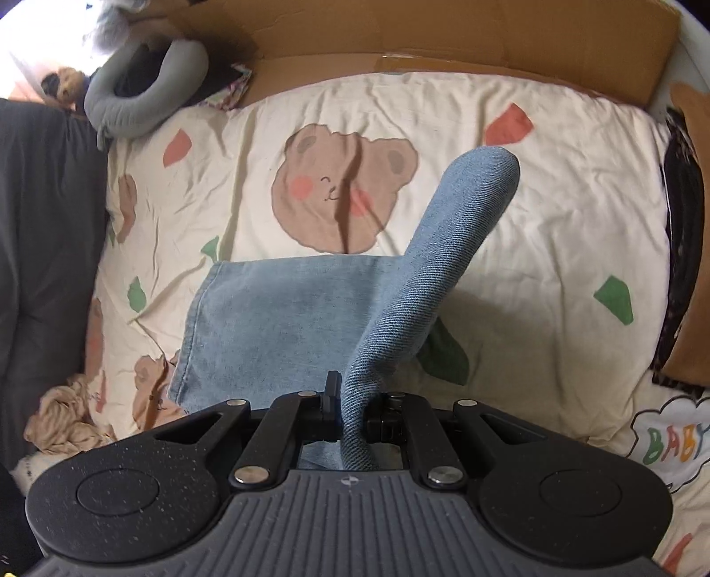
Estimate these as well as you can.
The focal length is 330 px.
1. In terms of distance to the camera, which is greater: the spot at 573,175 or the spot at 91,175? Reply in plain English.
Probably the spot at 91,175.
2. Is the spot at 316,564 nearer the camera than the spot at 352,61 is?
Yes
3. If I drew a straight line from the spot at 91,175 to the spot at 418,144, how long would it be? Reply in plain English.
69.3 cm
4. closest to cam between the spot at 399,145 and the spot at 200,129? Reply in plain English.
the spot at 399,145
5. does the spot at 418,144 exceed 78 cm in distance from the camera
No
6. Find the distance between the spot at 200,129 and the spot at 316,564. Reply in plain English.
roughly 64.7 cm
